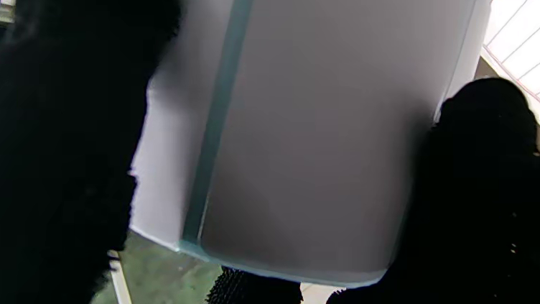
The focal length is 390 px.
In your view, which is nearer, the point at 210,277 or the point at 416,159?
the point at 416,159

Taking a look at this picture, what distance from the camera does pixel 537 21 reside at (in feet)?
0.631

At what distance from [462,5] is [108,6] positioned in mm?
74

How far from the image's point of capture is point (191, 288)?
0.494m

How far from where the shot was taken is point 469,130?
0.077 m

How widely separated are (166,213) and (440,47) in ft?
0.232

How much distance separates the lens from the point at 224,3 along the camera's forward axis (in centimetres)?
7.7

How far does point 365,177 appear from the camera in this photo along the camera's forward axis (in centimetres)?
8.5

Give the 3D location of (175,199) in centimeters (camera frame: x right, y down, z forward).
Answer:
(-1.9, 1.0, 8.6)

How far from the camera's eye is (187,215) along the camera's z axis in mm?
85

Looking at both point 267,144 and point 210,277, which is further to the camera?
point 210,277

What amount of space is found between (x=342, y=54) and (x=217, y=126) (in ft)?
0.096

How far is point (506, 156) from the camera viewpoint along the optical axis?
0.242 ft

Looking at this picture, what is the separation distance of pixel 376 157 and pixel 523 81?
0.213 metres

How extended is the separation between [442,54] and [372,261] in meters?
0.050

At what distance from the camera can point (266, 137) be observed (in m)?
0.081

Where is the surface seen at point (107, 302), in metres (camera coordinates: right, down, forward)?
(-0.188, 0.177, 0.506)

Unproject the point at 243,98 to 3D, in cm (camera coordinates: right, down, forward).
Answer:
(-0.5, -1.1, 7.9)

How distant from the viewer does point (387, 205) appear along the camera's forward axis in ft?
0.289

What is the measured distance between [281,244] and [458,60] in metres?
0.060

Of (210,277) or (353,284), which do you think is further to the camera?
(210,277)
